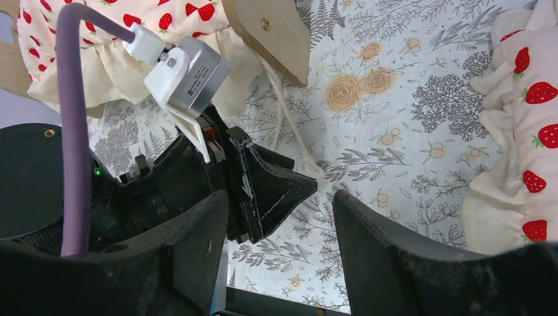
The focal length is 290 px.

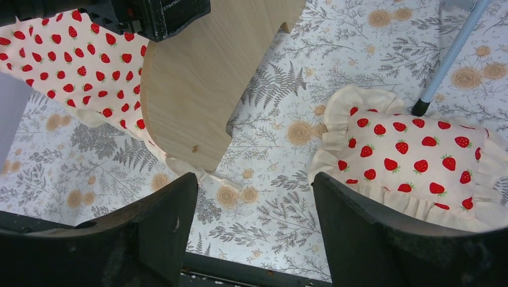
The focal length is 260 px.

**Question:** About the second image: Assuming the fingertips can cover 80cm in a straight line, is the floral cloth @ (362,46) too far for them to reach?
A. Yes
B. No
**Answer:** B

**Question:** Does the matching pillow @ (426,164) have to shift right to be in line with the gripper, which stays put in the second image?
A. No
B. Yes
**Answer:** A

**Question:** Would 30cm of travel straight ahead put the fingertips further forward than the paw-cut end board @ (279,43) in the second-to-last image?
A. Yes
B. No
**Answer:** A

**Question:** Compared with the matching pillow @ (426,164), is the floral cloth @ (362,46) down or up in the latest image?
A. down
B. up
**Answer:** B

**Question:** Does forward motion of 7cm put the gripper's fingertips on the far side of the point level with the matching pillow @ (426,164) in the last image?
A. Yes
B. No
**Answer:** B

